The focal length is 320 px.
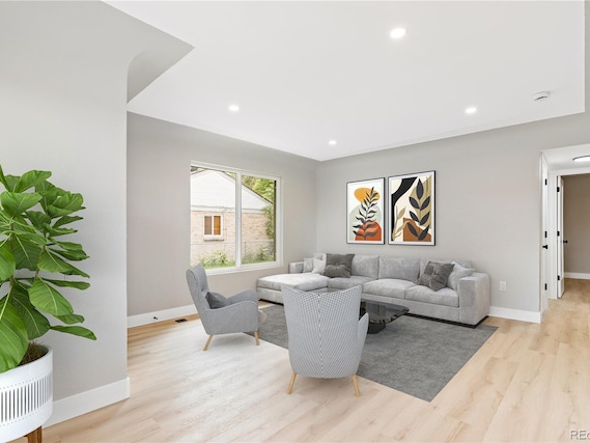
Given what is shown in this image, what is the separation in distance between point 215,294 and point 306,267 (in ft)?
9.23

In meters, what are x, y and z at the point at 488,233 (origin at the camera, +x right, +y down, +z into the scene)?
(2.99, 0.19, 4.77)

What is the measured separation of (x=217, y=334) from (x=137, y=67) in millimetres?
2751

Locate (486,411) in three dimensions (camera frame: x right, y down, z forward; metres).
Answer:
(1.38, 1.36, 2.23)

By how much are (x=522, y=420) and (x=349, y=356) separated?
1.21 meters

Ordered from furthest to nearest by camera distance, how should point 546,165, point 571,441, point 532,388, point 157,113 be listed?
1. point 546,165
2. point 157,113
3. point 532,388
4. point 571,441

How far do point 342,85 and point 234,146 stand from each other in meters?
2.72

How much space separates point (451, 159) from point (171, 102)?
4.29 m

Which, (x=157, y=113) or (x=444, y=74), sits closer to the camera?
(x=444, y=74)

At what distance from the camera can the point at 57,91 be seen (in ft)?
7.26

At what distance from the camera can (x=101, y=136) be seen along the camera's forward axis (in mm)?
2391

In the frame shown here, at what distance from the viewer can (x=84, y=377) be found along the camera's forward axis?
7.48ft

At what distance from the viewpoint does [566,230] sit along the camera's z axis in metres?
8.19

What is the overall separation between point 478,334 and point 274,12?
407cm

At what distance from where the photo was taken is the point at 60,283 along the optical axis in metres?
1.82

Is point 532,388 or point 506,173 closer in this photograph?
point 532,388

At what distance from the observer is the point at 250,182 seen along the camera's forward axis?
5.98m

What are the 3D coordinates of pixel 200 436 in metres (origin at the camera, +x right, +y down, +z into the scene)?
(-0.60, 1.37, 2.03)

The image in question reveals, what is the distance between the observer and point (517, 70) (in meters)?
2.84

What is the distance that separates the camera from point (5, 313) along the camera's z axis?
5.11ft

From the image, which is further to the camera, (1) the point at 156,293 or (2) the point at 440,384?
(1) the point at 156,293

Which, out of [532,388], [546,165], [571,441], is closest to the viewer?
[571,441]

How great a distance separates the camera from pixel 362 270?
5.87m
